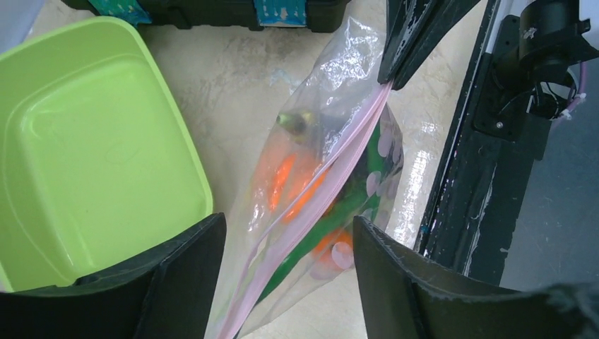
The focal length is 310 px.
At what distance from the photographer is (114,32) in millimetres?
437

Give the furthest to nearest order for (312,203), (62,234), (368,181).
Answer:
(62,234) → (368,181) → (312,203)

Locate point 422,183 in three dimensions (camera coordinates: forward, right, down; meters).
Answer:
(0.457, 0.180, 0.019)

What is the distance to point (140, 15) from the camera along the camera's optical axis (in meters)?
0.42

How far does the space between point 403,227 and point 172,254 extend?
0.41m

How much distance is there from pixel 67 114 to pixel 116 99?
0.08m

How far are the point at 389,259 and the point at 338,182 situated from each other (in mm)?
96

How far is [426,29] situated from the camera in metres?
0.16

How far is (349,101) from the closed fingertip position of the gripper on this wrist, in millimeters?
94

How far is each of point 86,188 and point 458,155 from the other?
0.57m

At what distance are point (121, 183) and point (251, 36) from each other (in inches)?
12.20

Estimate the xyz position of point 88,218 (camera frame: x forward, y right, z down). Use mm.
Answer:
(455, -324, 72)

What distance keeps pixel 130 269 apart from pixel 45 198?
51.2 centimetres

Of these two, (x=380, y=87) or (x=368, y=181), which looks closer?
(x=380, y=87)

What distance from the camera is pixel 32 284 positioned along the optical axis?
15.27 inches

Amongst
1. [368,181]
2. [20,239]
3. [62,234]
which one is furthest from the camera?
[62,234]

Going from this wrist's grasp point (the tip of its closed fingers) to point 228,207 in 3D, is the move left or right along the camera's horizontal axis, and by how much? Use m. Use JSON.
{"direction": "left", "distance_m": 0.105}

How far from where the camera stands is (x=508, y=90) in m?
0.45

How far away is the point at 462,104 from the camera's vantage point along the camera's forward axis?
0.47m

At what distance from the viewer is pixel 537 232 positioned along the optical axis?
17.12 inches

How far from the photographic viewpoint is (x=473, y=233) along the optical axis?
17.28 inches

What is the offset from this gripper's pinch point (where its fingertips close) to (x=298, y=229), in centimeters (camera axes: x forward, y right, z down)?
(3.5, 0.4, 1.1)

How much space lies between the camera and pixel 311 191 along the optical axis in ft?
0.62

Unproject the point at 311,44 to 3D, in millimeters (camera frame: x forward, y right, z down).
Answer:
(492, 13, -205)

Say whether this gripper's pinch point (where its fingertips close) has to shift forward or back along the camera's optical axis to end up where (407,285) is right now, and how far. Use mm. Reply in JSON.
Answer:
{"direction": "back", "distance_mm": 75}

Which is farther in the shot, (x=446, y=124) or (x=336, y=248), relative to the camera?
(x=446, y=124)

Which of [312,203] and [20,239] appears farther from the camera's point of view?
[20,239]
